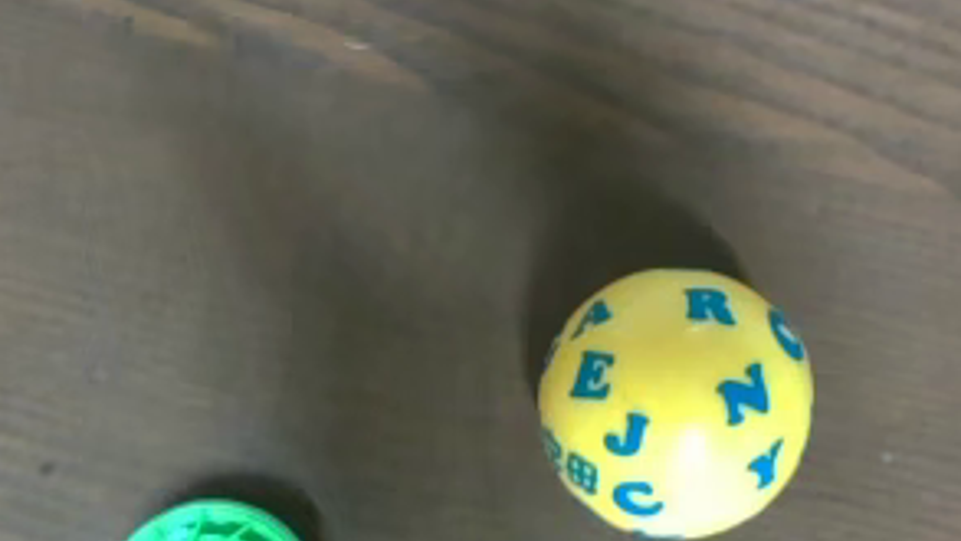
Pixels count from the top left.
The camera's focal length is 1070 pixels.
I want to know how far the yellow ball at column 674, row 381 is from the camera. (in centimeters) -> approximately 23.2 centimeters
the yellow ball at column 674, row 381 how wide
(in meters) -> approximately 0.062 meters
